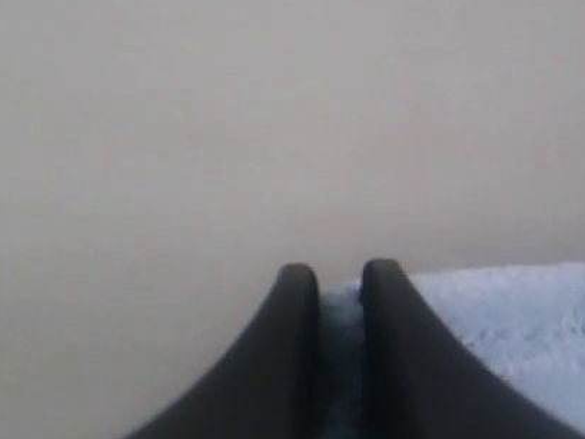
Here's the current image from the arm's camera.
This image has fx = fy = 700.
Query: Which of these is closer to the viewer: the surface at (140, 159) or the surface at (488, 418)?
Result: The surface at (488, 418)
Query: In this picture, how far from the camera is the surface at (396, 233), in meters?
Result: 0.31 meters
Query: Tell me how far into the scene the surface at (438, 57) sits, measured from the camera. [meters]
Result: 0.33 meters
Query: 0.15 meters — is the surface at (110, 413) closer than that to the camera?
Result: No
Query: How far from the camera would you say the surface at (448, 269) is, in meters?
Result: 0.31 meters
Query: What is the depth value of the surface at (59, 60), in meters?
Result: 0.34 meters
